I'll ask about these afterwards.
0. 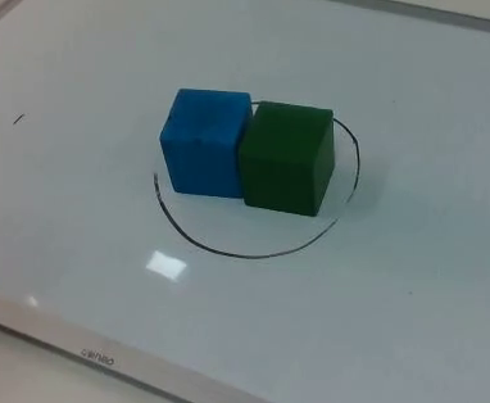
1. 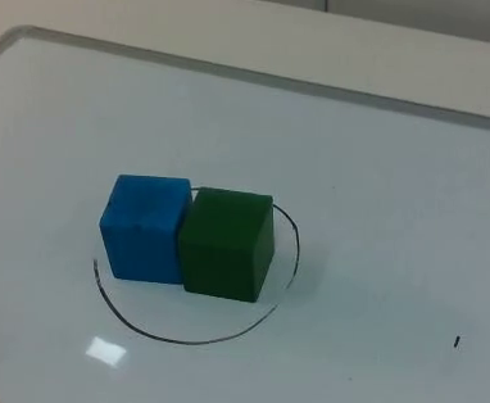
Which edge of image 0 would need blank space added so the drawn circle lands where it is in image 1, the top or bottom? top
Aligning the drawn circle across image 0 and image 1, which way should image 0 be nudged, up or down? down
